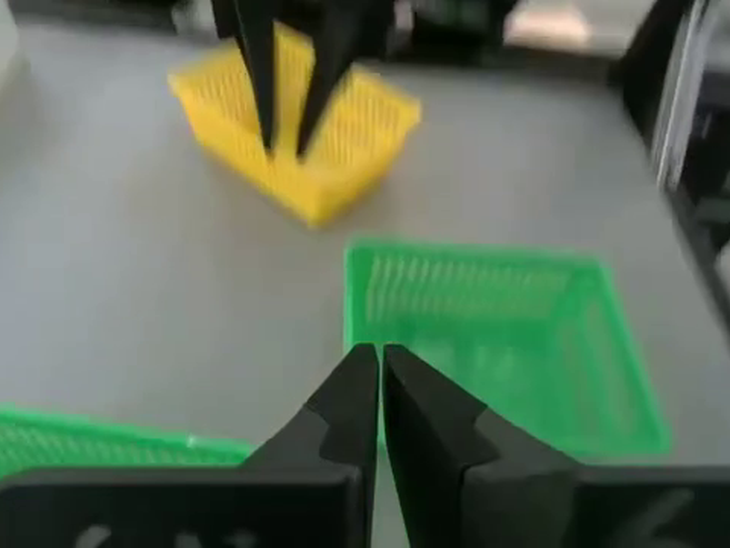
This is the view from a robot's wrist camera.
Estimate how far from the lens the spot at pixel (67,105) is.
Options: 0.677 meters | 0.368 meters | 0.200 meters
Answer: 0.368 meters
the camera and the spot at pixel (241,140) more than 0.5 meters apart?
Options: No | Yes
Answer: No
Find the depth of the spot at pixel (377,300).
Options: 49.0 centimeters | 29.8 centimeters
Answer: 29.8 centimeters
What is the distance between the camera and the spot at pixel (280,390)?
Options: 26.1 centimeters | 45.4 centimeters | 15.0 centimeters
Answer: 26.1 centimeters
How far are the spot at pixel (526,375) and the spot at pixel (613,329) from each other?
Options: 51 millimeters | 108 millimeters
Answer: 51 millimeters
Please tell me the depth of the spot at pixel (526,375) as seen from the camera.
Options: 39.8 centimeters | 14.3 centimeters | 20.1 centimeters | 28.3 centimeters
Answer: 28.3 centimeters
